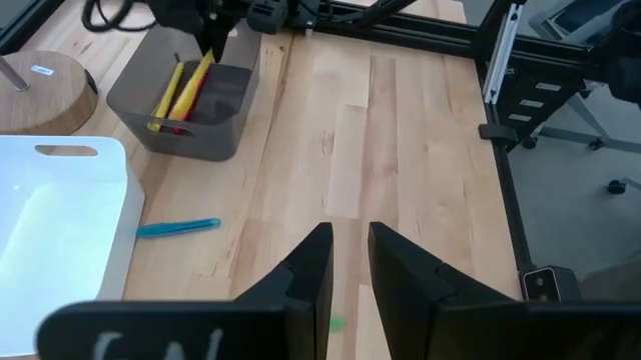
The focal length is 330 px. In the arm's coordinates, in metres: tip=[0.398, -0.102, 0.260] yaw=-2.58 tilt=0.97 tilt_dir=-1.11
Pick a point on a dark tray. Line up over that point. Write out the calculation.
Dark tray: at (228, 92)
Going straight down, the gripper lands at: (297, 351)
Error right in the picture ≈ -0.119 m
Error up in the picture ≈ 0.343 m
Picture right, in the arm's axes = (cos(yaw), sin(yaw)) = (cos(-2.58), sin(-2.58)) = (-0.846, -0.533)
Picture up, in the arm's axes = (-sin(yaw), cos(yaw)) = (0.533, -0.846)
Move = error right × picture right + error up × picture up = -0.119 × (-0.846, -0.533) + 0.343 × (0.533, -0.846) = (0.283, -0.227) m
Target = tip + move = (0.398, -0.102) + (0.283, -0.227) = (0.681, -0.329) m
Distance to move = √(0.283² + (-0.227)²) = 0.363 m
Lined up before the move (within 0.02 m)? 0.363 ≥ 0.02, so no
